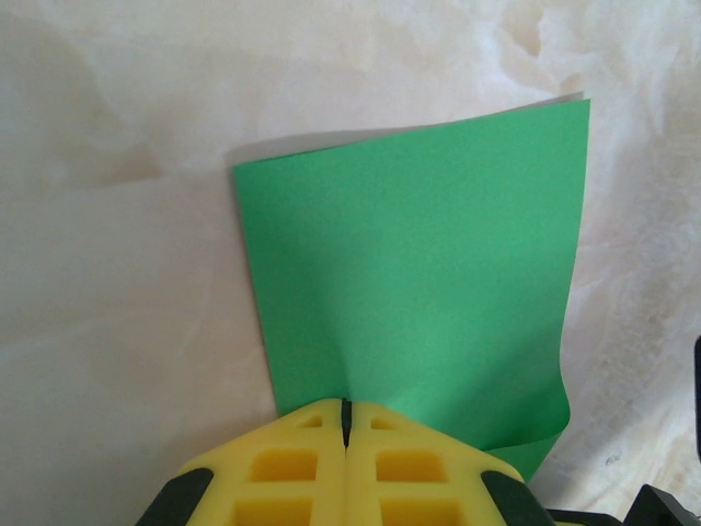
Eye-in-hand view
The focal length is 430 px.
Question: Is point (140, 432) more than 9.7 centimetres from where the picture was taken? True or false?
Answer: false

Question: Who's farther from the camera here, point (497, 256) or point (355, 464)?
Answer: point (497, 256)

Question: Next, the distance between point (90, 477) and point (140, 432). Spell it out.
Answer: one centimetre

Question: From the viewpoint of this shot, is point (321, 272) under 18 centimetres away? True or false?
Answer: true

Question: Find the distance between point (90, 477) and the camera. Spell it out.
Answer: seven centimetres

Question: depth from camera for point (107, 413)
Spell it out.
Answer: seven centimetres

